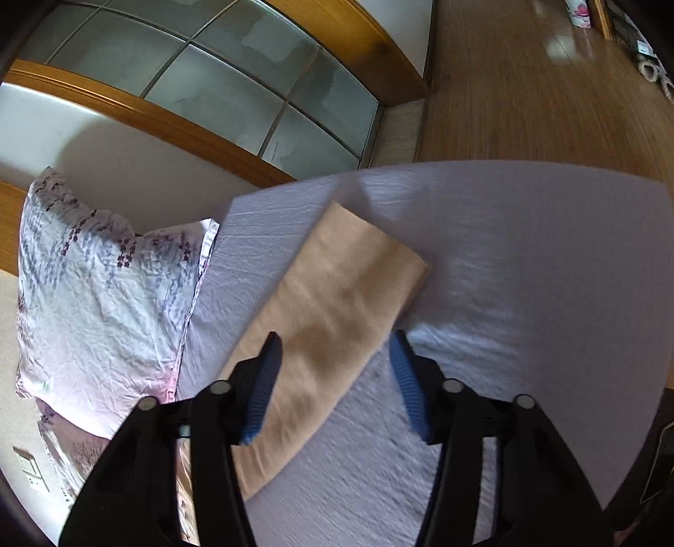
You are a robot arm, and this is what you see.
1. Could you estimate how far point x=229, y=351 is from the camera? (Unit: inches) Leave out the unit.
9.9
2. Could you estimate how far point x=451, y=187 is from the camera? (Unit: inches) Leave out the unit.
5.5
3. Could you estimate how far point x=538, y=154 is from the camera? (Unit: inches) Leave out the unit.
26.6
